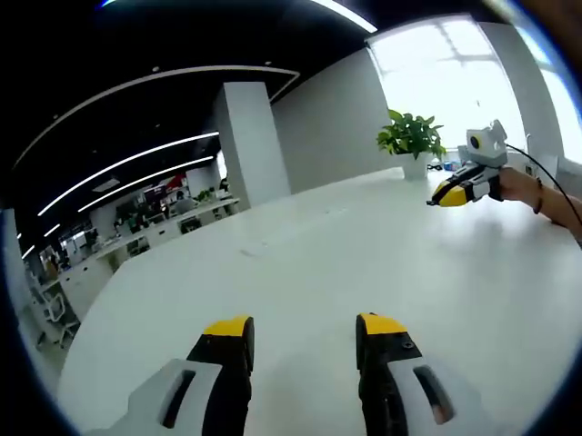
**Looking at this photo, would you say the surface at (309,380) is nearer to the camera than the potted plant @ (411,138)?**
Yep.

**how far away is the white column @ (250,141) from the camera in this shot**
Roughly 7.5 ft.

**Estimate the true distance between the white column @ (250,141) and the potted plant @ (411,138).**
Roughly 6.9 ft.

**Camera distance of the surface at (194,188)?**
Roughly 15.1 ft.

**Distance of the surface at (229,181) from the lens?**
Roughly 8.5 ft.

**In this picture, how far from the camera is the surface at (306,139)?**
Roughly 9.9 ft.

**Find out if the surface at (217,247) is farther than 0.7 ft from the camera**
Yep.

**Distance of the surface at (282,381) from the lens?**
Roughly 0.3 ft.

